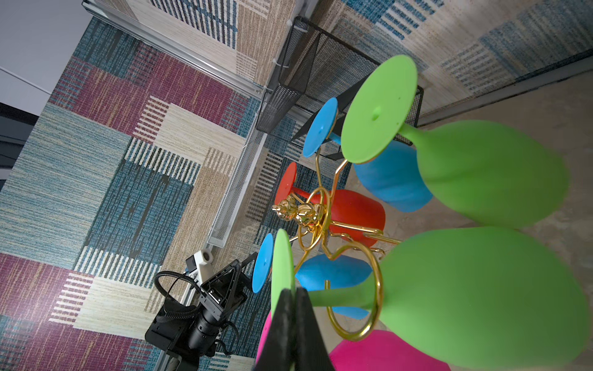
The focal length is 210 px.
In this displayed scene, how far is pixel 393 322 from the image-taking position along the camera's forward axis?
0.398 ft

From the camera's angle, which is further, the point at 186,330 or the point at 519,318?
the point at 186,330

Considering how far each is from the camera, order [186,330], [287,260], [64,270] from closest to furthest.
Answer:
[287,260], [186,330], [64,270]

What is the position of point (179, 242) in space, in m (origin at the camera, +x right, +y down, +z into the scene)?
(-0.372, 0.183, 0.683)

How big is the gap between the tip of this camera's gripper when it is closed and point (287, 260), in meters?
0.017

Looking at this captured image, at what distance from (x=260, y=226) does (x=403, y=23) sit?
0.650 metres

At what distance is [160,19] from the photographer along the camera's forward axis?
57.5 cm

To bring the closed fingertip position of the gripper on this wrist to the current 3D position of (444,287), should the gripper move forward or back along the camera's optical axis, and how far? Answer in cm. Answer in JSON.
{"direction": "forward", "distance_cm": 1.9}

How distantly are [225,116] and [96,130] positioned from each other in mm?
371

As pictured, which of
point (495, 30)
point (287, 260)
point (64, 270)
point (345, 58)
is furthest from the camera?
point (64, 270)

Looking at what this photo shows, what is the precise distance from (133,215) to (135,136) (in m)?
0.228

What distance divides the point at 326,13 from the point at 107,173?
0.717 metres

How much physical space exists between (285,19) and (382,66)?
1.197 ft

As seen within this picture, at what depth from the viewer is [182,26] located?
0.568 m

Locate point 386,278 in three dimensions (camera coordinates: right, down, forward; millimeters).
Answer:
(57, 55, 128)

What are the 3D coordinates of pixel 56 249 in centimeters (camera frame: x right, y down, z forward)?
(-66.7, 17.4, 58.7)

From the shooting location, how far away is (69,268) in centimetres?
59.5

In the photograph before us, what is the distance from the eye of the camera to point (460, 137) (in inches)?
7.38

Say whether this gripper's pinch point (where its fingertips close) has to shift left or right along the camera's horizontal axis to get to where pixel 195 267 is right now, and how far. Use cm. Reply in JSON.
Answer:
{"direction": "left", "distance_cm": 21.1}

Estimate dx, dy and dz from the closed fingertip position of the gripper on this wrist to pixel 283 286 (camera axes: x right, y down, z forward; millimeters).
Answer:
(-4, -4, 6)

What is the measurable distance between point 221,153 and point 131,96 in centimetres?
30.9

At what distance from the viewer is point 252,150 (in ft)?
2.393

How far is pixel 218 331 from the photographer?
425mm

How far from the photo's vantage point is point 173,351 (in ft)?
1.316

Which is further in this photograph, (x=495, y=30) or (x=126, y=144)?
(x=126, y=144)

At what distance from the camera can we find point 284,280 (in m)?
0.099

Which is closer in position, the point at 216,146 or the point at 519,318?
the point at 519,318
